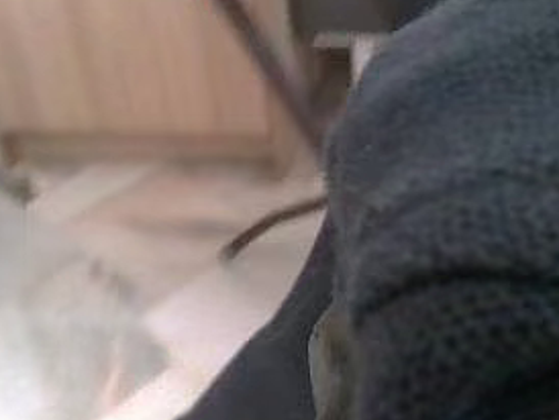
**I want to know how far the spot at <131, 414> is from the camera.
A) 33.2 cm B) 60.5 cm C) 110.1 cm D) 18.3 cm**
C)

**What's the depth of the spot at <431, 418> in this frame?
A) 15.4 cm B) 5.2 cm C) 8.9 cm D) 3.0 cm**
B)

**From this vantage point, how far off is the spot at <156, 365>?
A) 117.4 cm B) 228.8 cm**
A)

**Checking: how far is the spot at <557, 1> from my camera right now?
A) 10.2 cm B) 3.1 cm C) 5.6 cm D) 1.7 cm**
C)

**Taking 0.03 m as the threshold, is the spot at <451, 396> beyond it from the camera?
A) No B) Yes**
B)

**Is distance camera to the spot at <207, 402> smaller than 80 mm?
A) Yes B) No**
B)

